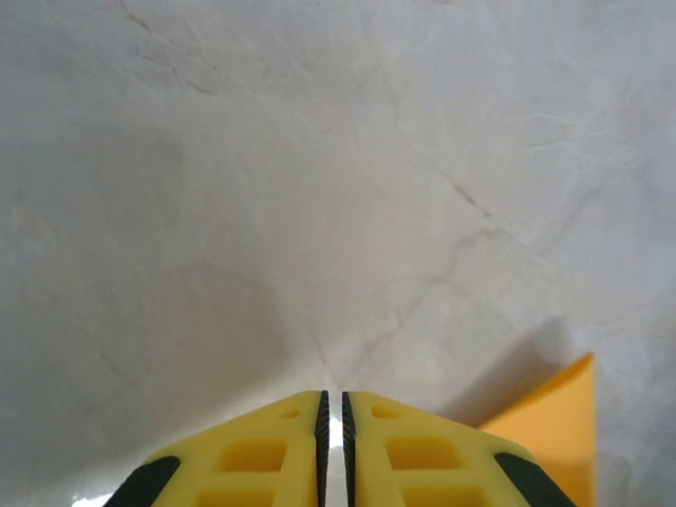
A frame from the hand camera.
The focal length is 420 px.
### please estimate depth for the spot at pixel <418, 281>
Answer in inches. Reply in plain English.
Measured from the camera, the spot at pixel <418, 281> is 4.7 in away.

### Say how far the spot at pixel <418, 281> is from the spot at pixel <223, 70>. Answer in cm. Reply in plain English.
From the spot at pixel <418, 281> to the spot at pixel <223, 70> it is 7.4 cm.

